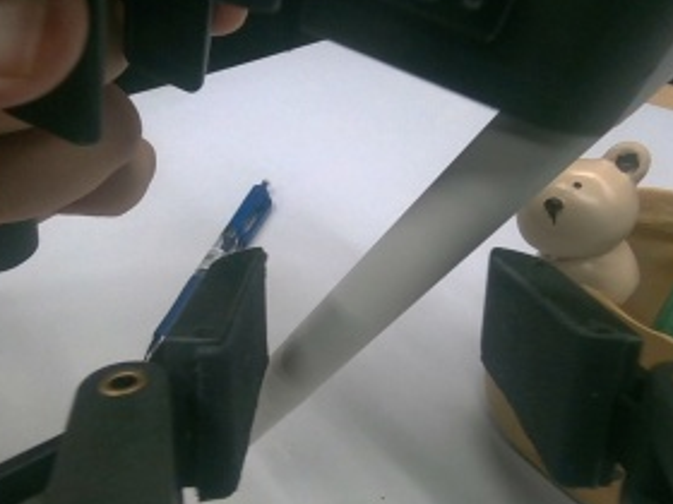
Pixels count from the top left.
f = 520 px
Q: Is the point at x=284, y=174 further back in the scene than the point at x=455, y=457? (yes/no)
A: Yes
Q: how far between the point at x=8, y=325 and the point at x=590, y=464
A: ~24.7 cm
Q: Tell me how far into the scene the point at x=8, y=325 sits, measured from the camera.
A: ~23.9 cm
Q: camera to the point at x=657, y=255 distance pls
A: ~17.1 cm
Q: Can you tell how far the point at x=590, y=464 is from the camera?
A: ~9.6 cm
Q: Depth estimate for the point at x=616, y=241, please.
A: ~12.6 cm
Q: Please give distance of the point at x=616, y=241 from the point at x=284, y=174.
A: ~24.1 cm
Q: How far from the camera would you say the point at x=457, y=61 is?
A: ~4.9 cm
